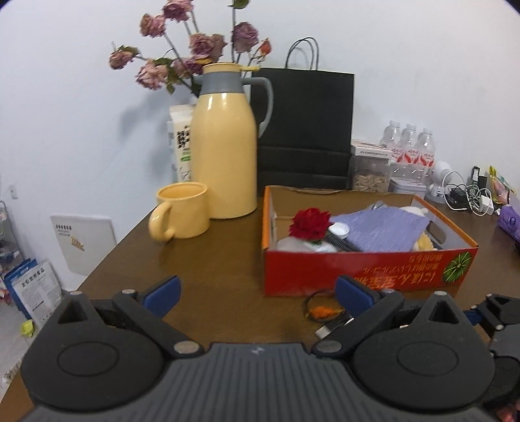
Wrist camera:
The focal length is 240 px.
Query: For this image, determine the depth of the yellow mug. [cm]
Result: 40.0
Query: I need the width of the yellow jug. [cm]
Result: 13.2
Query: What distance separates the purple cloth @ (385, 229) from the camera in cm?
Result: 31.0
